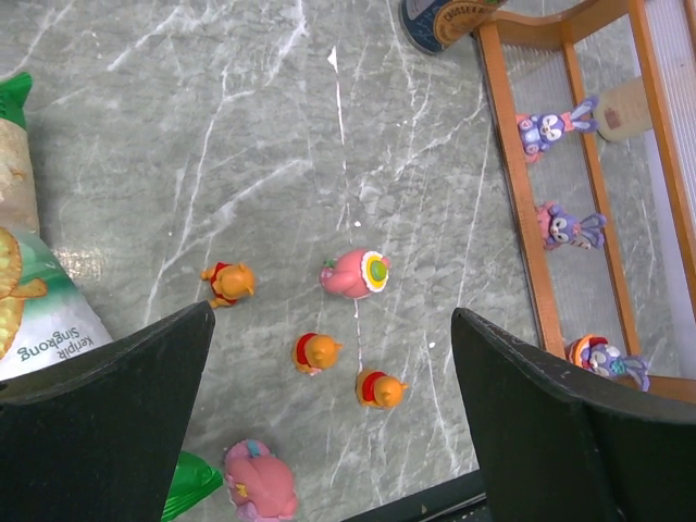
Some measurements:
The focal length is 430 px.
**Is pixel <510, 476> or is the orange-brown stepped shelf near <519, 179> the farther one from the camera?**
the orange-brown stepped shelf near <519, 179>

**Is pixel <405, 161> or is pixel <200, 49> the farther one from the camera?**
pixel <405, 161>

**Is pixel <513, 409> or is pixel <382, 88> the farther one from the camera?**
pixel <382, 88>

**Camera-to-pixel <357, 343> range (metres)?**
about 0.383 m

